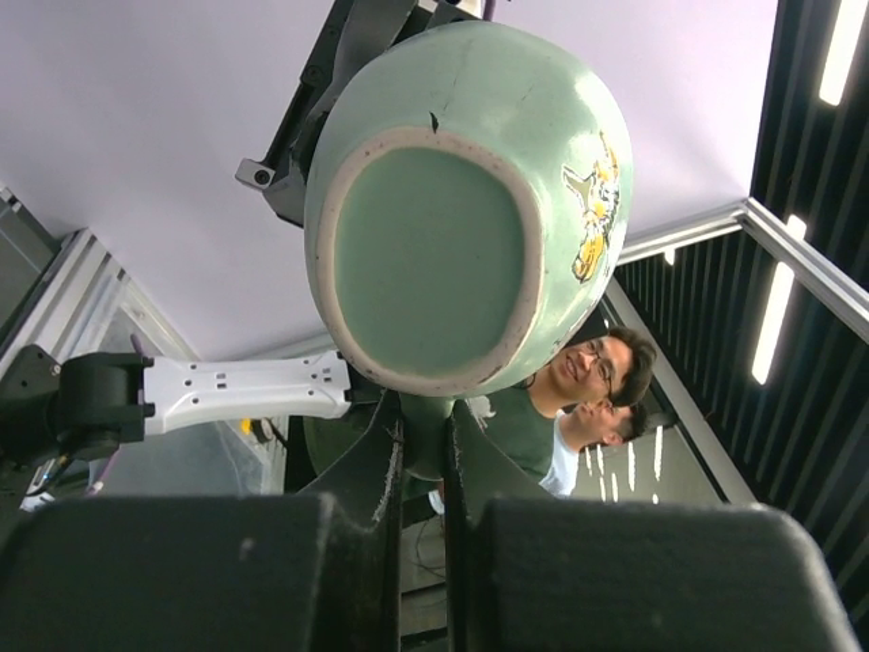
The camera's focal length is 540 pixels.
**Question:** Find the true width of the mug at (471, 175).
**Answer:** Looks like 6.8 centimeters.

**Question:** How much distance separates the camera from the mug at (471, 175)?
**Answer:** 9.1 centimeters, roughly.

